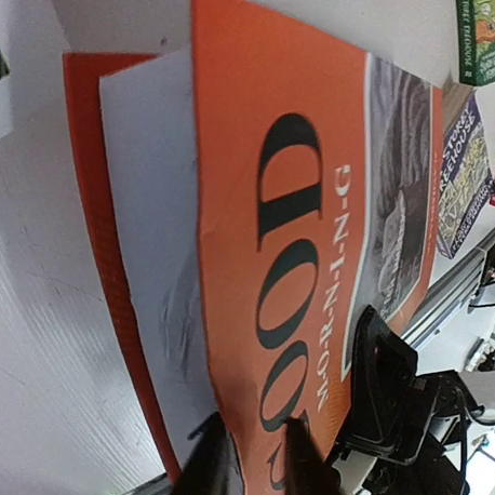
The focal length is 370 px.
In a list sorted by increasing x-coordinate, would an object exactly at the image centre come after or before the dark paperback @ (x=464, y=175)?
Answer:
before
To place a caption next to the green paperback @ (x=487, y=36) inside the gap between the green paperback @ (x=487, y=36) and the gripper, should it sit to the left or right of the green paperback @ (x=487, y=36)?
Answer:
left
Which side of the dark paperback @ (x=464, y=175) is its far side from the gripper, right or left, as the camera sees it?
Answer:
right
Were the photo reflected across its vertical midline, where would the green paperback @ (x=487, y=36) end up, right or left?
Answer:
left
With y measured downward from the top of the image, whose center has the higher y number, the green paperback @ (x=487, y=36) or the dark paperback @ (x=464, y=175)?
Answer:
the dark paperback
